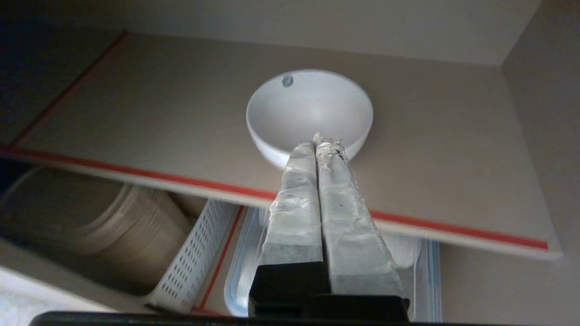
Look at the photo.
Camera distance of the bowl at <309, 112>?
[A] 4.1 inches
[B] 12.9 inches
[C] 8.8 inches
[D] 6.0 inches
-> [B]
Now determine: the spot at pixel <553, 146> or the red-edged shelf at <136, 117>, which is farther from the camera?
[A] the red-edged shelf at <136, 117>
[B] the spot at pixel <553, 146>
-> [A]
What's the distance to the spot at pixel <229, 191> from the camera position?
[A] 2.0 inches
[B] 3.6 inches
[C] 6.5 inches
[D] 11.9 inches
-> [D]
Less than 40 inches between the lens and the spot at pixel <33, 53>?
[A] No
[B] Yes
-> [B]
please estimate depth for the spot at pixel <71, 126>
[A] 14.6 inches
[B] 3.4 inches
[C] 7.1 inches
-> [A]
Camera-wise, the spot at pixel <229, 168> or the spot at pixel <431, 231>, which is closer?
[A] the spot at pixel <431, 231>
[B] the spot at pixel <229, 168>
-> [A]
